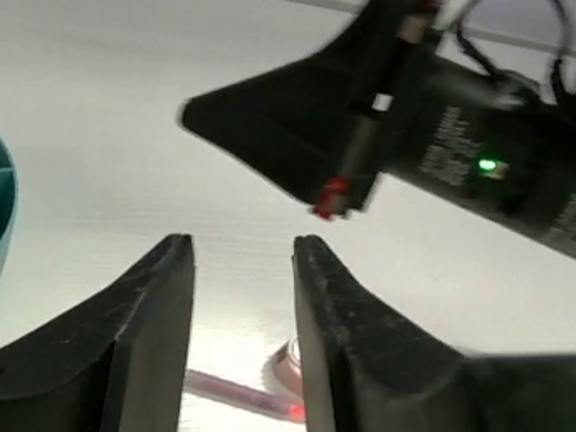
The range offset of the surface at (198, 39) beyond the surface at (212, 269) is 12.9 centimeters.
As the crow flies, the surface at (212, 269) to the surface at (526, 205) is 29.0 centimeters.
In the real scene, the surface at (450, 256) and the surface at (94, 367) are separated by 56.6 centimeters, point to point.
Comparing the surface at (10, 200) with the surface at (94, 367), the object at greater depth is the surface at (10, 200).
